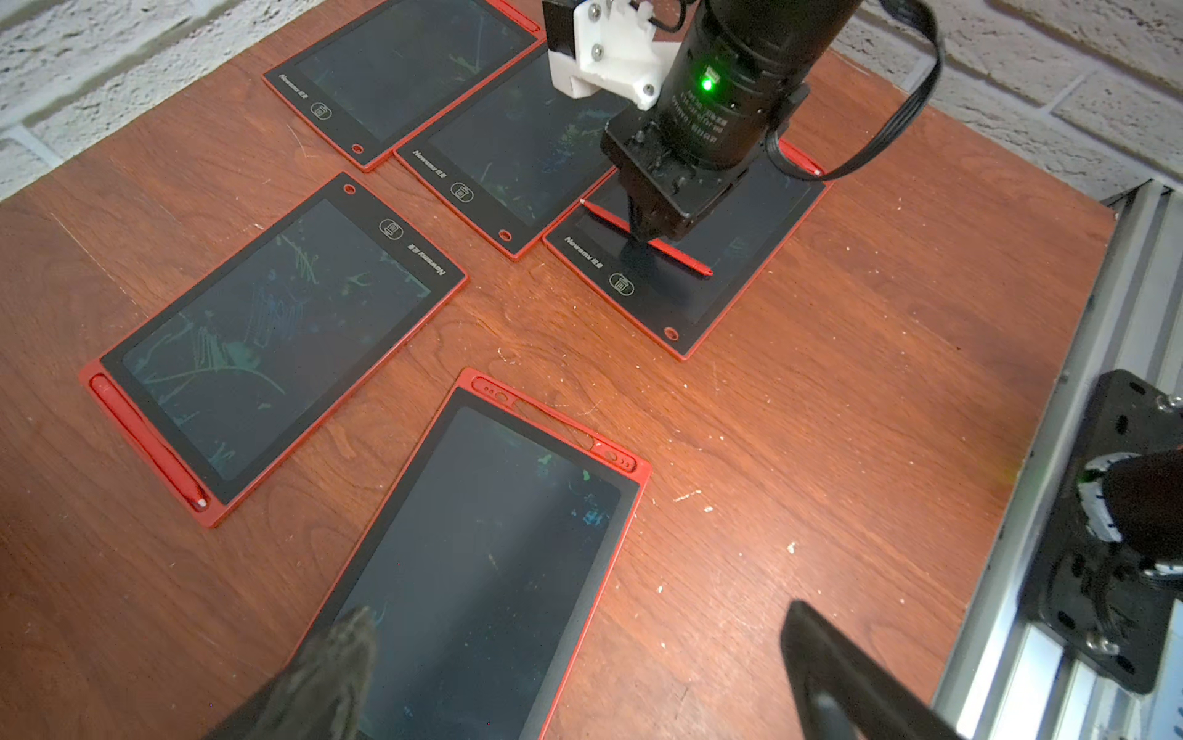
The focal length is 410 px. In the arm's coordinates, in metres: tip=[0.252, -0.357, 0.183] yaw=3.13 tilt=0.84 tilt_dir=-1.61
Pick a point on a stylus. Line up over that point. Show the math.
Stylus: at (597, 211)
Going straight down, the gripper lands at: (575, 577)
Gap right in the image: about 0.017 m
Gap up in the image: about 0.245 m
Image right, in the arm's axes = (cos(yaw), sin(yaw)) = (cos(3.13), sin(3.13)) = (-1.000, 0.012)
Image up, in the arm's axes = (-sin(yaw), cos(yaw)) = (-0.012, -1.000)
Move = gap right * image right + gap up * image up = 0.017 * (-1.000, 0.012) + 0.245 * (-0.012, -1.000) = (-0.020, -0.245) m
Goal = tip + move = (0.252, -0.357) + (-0.020, -0.245) = (0.232, -0.602) m
Length of the move = sqrt((-0.020)^2 + (-0.245)^2) = 0.246 m
Lined up to begin with (within 0.02 m)? 0.246 >= 0.02, so no
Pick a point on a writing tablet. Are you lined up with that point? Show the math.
Writing tablet: at (507, 158)
Going straight down, the gripper lands at: (575, 577)
Gap right in the image: about -0.056 m
Gap up in the image: about 0.294 m
Image right, in the arm's axes = (cos(yaw), sin(yaw)) = (cos(3.13), sin(3.13)) = (-1.000, 0.012)
Image up, in the arm's axes = (-sin(yaw), cos(yaw)) = (-0.012, -1.000)
Move = gap right * image right + gap up * image up = -0.056 * (-1.000, 0.012) + 0.294 * (-0.012, -1.000) = (0.052, -0.295) m
Goal = tip + move = (0.252, -0.357) + (0.052, -0.295) = (0.304, -0.652) m
Length of the move = sqrt(0.052^2 + (-0.295)^2) = 0.300 m
Lined up (within 0.02 m)? 0.300 >= 0.02, so no
